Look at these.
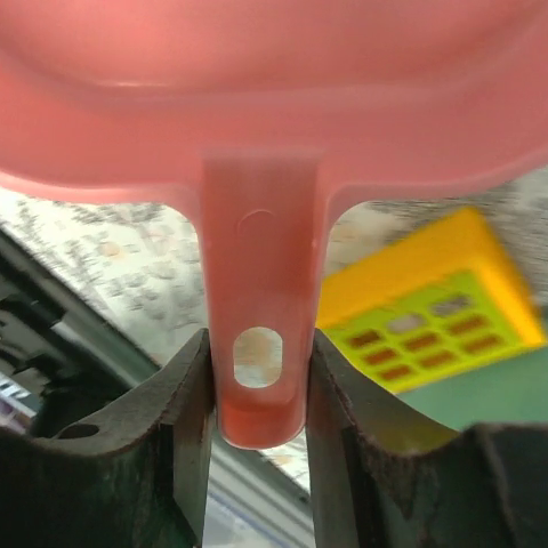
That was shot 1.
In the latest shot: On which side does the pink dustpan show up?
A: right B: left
B
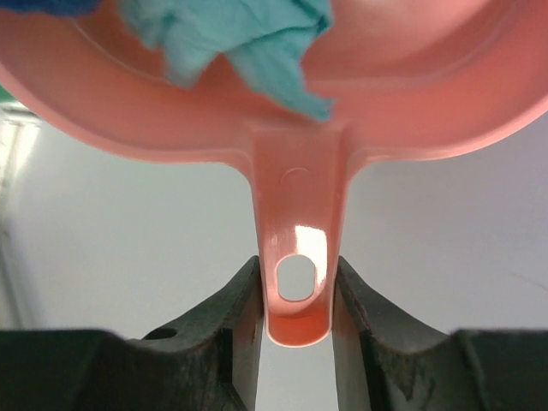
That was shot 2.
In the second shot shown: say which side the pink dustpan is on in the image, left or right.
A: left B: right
B
